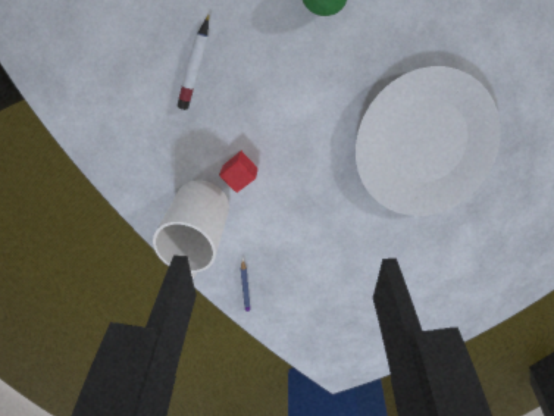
* **estimated depth of the pencil near 244,285 (mm):** 464
* **the spot at 88,209 depth (mm):** 1168
* **range to the marker near 193,66 (mm):** 300
* **range to the block near 238,172 (mm):** 345
